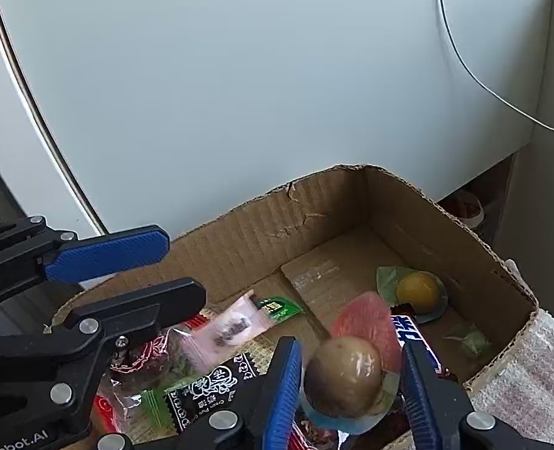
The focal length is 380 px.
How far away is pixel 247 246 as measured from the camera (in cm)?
26.5

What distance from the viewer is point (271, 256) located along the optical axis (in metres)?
0.276

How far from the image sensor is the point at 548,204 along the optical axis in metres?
0.544

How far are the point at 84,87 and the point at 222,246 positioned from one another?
0.144m

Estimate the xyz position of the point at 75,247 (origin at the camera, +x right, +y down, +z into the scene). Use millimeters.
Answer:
(-87, 8, 144)

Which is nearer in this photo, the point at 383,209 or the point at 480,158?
the point at 383,209

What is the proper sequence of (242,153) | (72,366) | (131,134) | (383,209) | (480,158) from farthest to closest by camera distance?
(480,158), (242,153), (383,209), (131,134), (72,366)

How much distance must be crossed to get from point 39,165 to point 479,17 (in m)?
0.441

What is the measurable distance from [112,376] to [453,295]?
21.1cm

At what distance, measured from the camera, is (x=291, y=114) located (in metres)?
0.303

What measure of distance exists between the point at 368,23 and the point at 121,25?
0.657 feet

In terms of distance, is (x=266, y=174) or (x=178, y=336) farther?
(x=266, y=174)

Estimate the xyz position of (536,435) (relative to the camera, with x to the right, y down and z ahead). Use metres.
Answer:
(0.140, 0.118, 0.147)

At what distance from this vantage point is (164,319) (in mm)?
138

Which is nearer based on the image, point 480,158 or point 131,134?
point 131,134

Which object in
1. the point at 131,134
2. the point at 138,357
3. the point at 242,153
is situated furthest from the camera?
the point at 242,153

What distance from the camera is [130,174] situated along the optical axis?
0.852 feet

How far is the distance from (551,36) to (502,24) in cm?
14.3

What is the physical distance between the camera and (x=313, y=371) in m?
0.107

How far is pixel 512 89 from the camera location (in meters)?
0.429

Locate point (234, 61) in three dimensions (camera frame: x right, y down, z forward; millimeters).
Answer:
(-35, -118, 254)

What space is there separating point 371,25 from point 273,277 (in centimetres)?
22.8

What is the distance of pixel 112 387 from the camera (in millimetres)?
175
